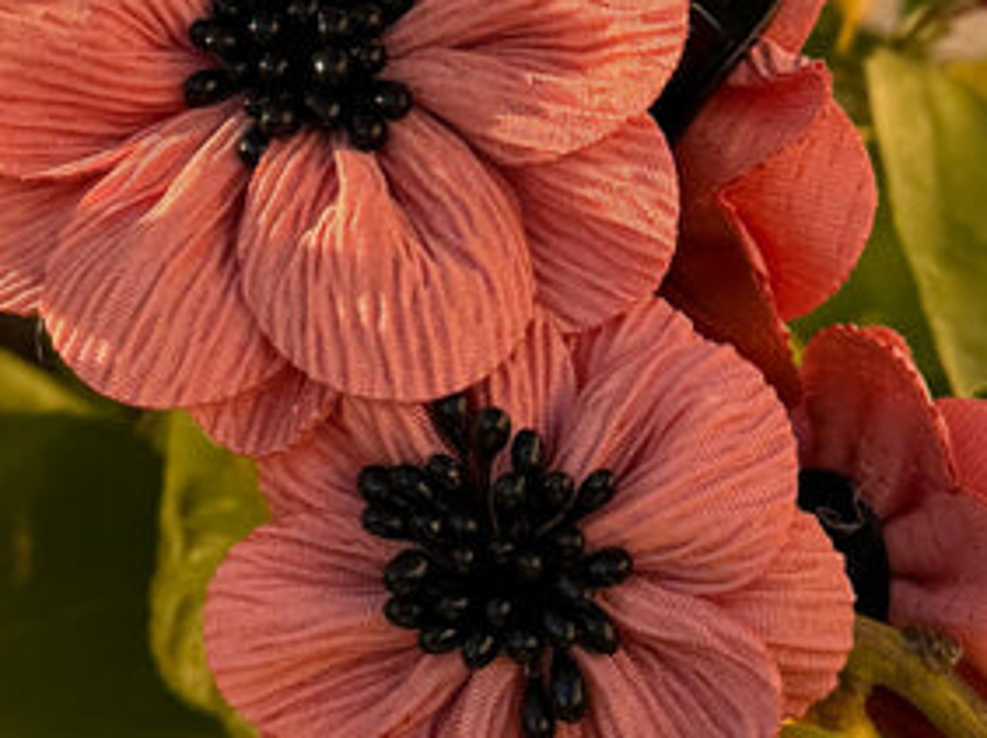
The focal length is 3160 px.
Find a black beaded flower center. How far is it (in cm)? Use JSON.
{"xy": [498, 557], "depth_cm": 34.7}
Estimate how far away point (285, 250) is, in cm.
35.6
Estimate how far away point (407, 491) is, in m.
0.351
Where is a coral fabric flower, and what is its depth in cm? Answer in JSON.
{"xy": [309, 110], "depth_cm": 37.3}
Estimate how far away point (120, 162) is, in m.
0.373
